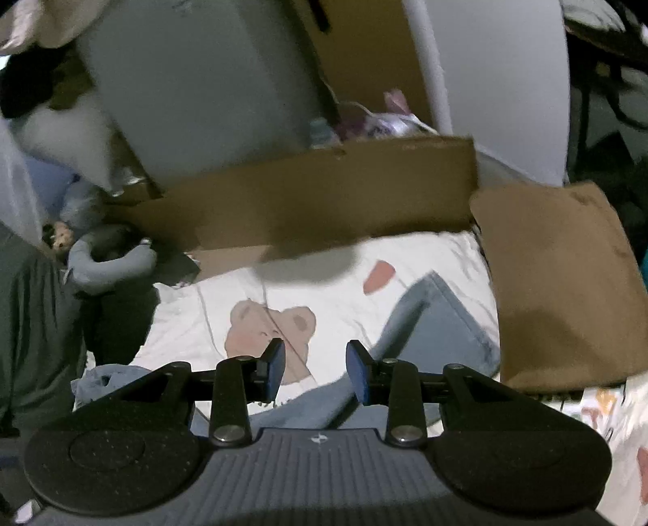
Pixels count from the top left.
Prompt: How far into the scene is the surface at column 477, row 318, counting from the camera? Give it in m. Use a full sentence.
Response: Measured from the camera, the surface at column 477, row 318 is 0.417 m away.

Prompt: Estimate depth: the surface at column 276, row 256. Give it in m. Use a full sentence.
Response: The distance from the camera to the surface at column 276, row 256 is 0.716 m.

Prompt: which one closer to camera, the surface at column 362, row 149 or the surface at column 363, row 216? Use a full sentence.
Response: When the surface at column 362, row 149 and the surface at column 363, row 216 are compared by distance to the camera, the closer is the surface at column 362, row 149.

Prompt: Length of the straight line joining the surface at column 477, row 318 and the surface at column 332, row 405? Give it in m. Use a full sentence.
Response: The actual distance between the surface at column 477, row 318 and the surface at column 332, row 405 is close to 0.252 m.

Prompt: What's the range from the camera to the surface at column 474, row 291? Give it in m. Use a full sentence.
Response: The surface at column 474, row 291 appears at a camera distance of 0.449 m.

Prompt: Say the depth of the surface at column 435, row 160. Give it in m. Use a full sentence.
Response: The surface at column 435, row 160 lies at roughly 0.455 m from the camera.

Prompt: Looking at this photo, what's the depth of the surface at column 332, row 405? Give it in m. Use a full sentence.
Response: The camera's distance to the surface at column 332, row 405 comes out to 0.368 m.

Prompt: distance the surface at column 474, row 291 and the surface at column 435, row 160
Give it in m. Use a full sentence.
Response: The actual distance between the surface at column 474, row 291 and the surface at column 435, row 160 is close to 0.223 m.

